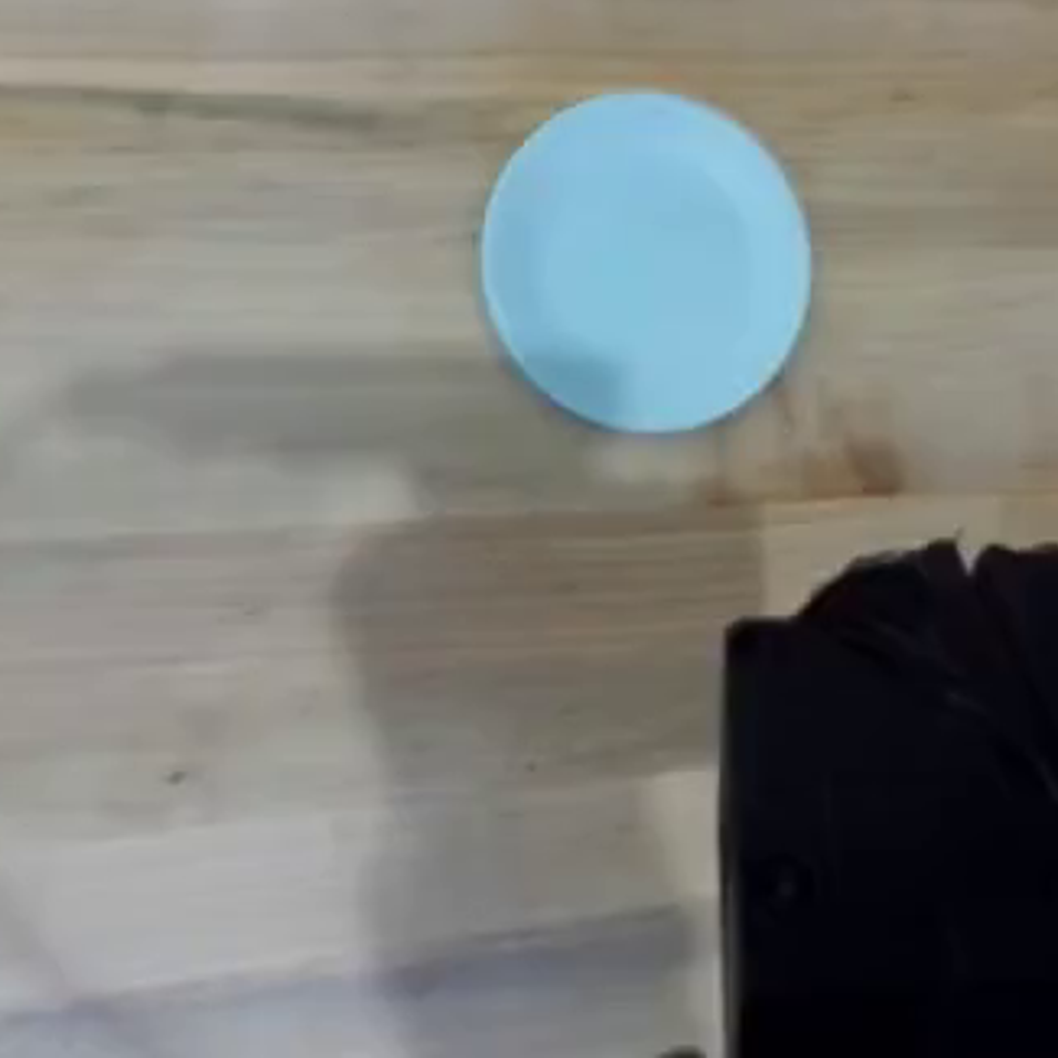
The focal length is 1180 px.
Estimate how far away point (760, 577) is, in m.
0.423
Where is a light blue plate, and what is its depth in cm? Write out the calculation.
Position in the image: (646, 229)
Opposite edges: (646, 96), (646, 431)
Size in pixels = 431 - 96 = 335 px
Physical size: about 11.5 cm
Depth = focal length * physical size / size in pixels = 1180 * 11.5 / 335 = 40.5 cm
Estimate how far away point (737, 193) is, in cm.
41.6
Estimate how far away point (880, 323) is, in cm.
43.6
